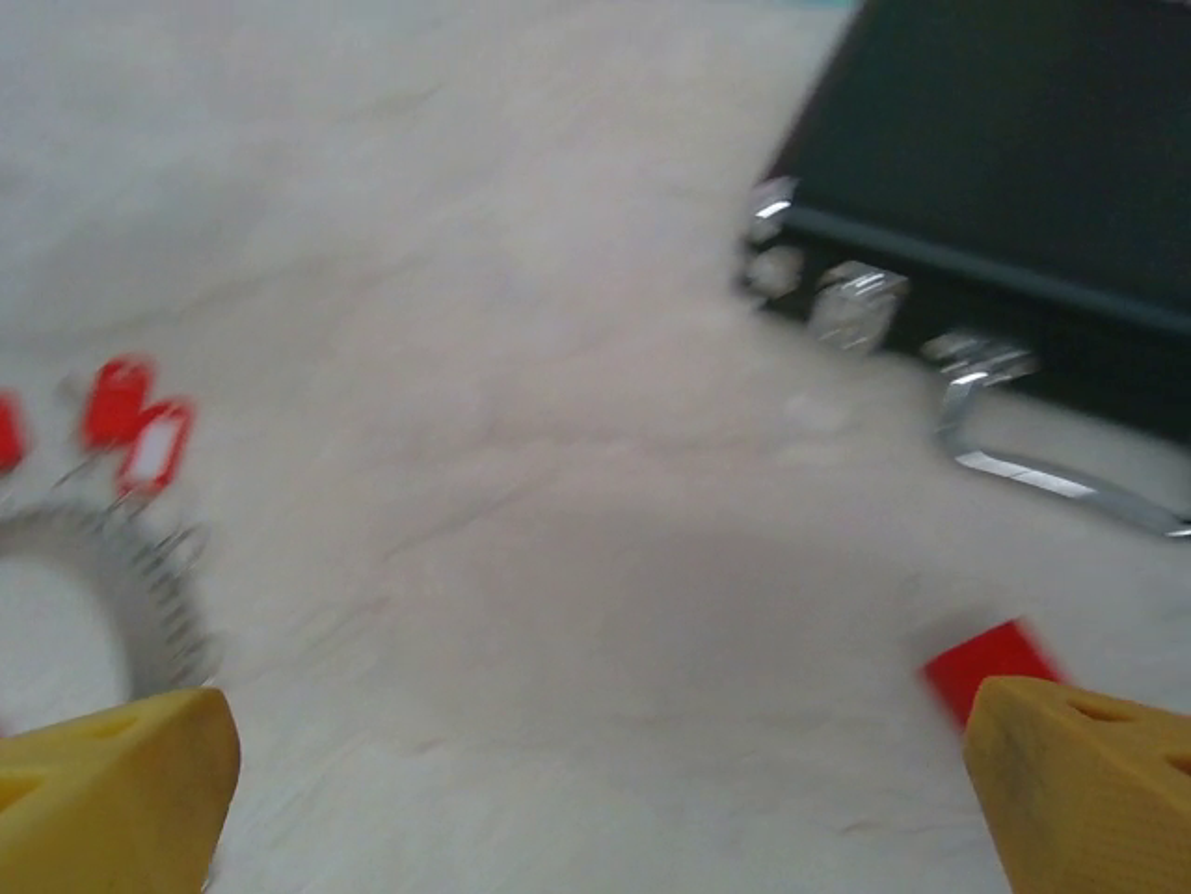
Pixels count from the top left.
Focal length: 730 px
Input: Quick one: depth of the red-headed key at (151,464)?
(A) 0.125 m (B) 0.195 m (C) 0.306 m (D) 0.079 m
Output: C
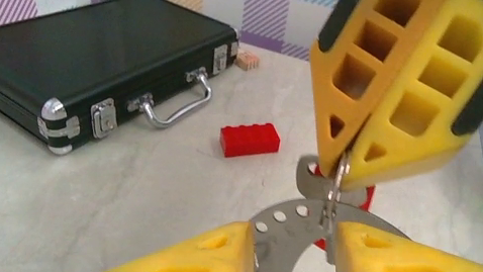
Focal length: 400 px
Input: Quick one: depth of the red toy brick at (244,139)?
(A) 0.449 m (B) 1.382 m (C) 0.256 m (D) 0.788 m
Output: A
